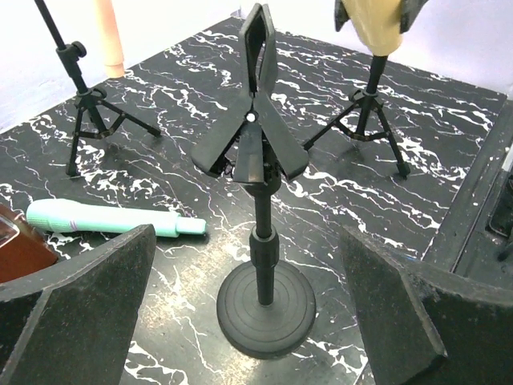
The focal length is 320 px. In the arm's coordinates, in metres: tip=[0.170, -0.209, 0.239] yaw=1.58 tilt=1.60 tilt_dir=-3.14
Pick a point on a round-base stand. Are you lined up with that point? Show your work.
Round-base stand: pixel (269, 332)
Where the gripper would land if lowered vertically: (255, 360)
Gap right in the picture ≈ 0.016 m
Gap up in the picture ≈ 0.023 m
Picture right, in the arm's axes = (cos(yaw), sin(yaw)) = (cos(1.58), sin(1.58)) = (-0.009, 1.000)
Picture up, in the arm's axes = (-sin(yaw), cos(yaw)) = (-1.000, -0.009)
Move = gap right × picture right + gap up × picture up = 0.016 × (-0.009, 1.000) + 0.023 × (-1.000, -0.009) = (-0.023, 0.016) m
Target = tip + move = (0.170, -0.209) + (-0.023, 0.016) = (0.147, -0.193) m
Length of the move = √((-0.023)² + 0.016²) = 0.028 m
Lined up (within 0.02 m)? 0.028 ≥ 0.02, so no
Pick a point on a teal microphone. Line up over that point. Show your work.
Teal microphone: pixel (59, 216)
Where the gripper would land if lowered vertically: (255, 360)
Gap right in the picture ≈ -0.250 m
Gap up in the picture ≈ 0.161 m
Picture right, in the arm's axes = (cos(yaw), sin(yaw)) = (cos(1.58), sin(1.58)) = (-0.009, 1.000)
Picture up, in the arm's axes = (-sin(yaw), cos(yaw)) = (-1.000, -0.009)
Move = gap right × picture right + gap up × picture up = -0.250 × (-0.009, 1.000) + 0.161 × (-1.000, -0.009) = (-0.159, -0.251) m
Target = tip + move = (0.170, -0.209) + (-0.159, -0.251) = (0.011, -0.460) m
Length of the move = √((-0.159)² + (-0.251)²) = 0.297 m
Lined up to begin with (within 0.02 m)? 0.297 ≥ 0.02, so no
